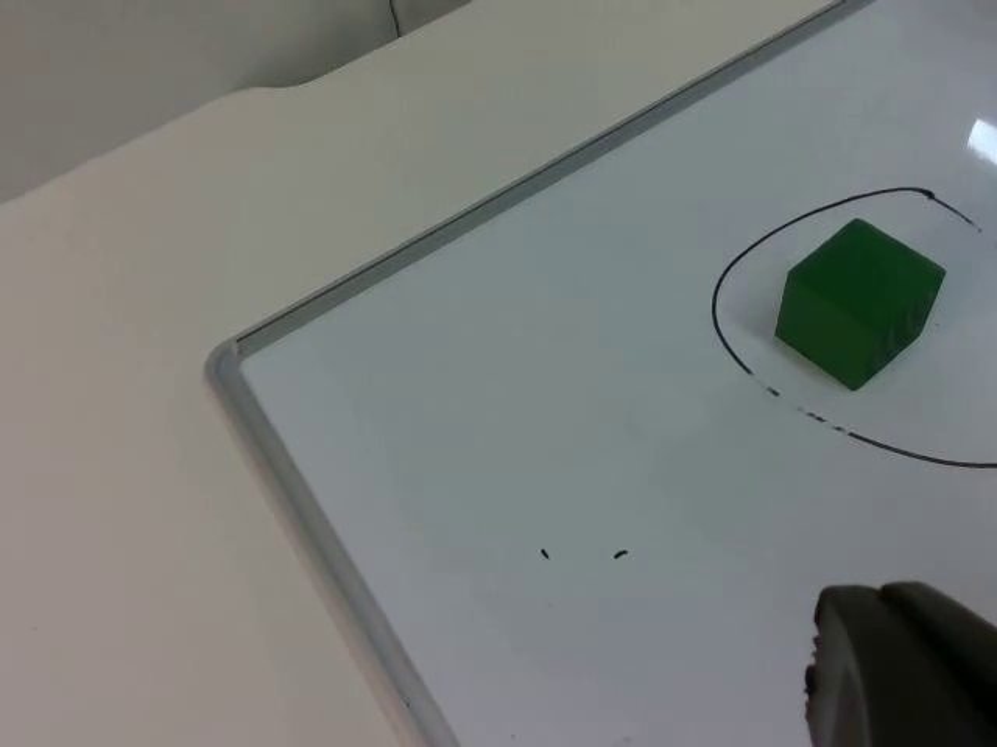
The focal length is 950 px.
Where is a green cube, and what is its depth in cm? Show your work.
Position in the image: (859, 301)
Opposite edges: (812, 361), (899, 241)
Apparent size = √((899 - 812)² + (361 - 241)²) = 148 px
Real size ≈ 6.7 cm
Depth = focal length · real size / apparent size = 950 · 6.7 / 148 = 43.0 cm
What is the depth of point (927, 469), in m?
0.435
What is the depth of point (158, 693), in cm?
42.5
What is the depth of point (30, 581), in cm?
46.5
